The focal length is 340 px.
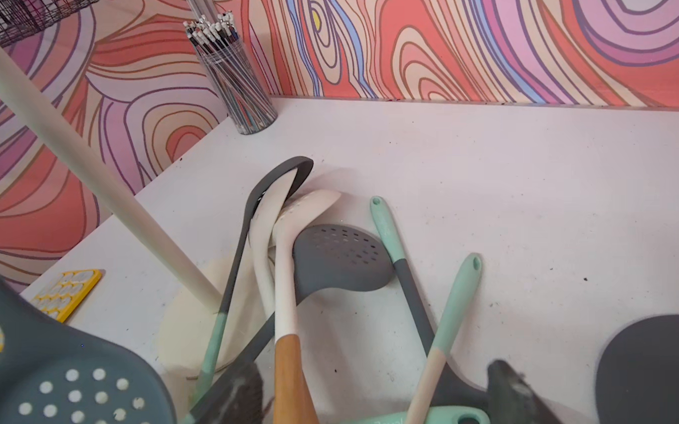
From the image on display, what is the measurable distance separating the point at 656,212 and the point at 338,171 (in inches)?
14.71

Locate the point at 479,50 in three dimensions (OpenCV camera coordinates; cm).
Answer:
(21.4, -23.0, 47.9)

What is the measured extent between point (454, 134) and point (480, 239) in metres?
0.186

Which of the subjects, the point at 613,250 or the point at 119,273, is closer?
the point at 613,250

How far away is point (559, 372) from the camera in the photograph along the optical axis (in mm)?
243

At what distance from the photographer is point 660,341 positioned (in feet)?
0.744

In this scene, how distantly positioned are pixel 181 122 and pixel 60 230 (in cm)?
27.7

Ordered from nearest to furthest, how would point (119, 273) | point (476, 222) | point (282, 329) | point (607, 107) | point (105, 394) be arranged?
point (105, 394) → point (282, 329) → point (476, 222) → point (607, 107) → point (119, 273)

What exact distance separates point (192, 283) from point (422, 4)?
18.50 inches

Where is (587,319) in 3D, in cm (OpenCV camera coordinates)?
(20.1, 8.1, 25.7)

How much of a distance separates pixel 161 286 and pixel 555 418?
0.474 metres

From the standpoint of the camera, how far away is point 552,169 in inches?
14.42

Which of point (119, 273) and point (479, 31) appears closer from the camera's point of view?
point (479, 31)

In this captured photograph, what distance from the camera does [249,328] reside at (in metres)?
0.353

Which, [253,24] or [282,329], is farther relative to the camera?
[253,24]

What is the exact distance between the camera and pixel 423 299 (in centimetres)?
31.9

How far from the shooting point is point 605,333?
0.246 m

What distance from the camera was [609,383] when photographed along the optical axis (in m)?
0.224

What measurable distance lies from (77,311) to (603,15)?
2.479ft

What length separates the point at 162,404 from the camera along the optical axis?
194 millimetres

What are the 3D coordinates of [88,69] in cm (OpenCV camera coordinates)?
(-42.8, -23.1, 60.9)

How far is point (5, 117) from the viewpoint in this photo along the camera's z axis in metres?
0.550

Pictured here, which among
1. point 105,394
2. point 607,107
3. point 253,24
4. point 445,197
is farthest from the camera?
point 253,24
